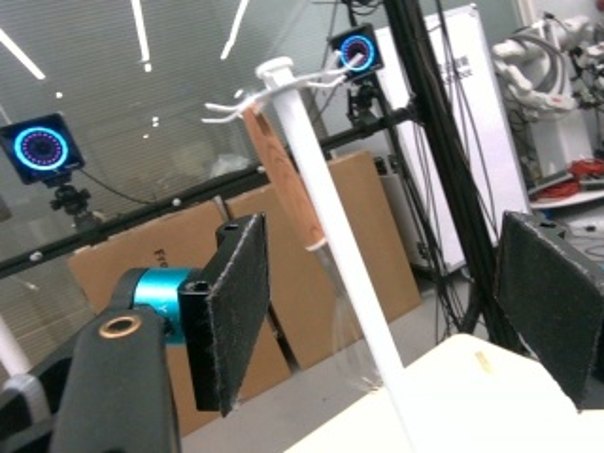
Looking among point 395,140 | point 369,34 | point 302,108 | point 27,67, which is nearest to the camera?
point 302,108

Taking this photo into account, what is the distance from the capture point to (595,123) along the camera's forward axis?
278.9cm

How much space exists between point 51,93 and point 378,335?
8.787 feet

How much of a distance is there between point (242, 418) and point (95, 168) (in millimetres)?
1642

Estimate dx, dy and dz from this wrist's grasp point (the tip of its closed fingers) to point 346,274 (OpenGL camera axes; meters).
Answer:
(0.012, -0.028, -0.179)

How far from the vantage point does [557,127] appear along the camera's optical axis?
247.8 centimetres

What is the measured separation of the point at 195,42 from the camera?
260.3cm

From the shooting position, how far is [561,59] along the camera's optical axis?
2.424m

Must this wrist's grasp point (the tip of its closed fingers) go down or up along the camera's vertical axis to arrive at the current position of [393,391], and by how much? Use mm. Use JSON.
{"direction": "down", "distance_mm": 122}

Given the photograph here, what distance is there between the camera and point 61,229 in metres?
2.489

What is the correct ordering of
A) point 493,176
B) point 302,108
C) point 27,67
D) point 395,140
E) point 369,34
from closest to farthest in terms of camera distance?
point 302,108, point 369,34, point 395,140, point 493,176, point 27,67

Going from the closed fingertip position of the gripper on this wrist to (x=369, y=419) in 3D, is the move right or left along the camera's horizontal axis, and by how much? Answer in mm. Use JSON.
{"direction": "right", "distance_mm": 75}

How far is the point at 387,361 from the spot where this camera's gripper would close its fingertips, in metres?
0.221

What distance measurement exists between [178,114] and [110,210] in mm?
705

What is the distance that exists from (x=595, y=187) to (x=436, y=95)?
5.696 ft

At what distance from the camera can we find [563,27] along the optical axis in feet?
8.207

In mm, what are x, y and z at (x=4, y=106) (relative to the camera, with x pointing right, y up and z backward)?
(-1584, 644, -2352)

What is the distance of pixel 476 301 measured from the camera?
4.584 ft

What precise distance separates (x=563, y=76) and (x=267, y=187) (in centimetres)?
200.2

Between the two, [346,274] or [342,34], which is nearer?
[346,274]

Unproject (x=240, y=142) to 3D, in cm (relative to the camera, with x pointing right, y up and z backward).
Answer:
(-39.2, 54.9, -273.3)

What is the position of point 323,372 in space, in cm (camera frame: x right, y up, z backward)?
(10.7, -69.3, -194.0)

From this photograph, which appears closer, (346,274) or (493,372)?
(346,274)

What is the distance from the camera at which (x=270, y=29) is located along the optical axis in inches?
107.67

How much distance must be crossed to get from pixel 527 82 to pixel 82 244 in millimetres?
2452

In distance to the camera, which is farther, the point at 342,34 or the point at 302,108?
the point at 342,34

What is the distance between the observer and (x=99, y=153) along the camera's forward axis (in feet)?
8.202
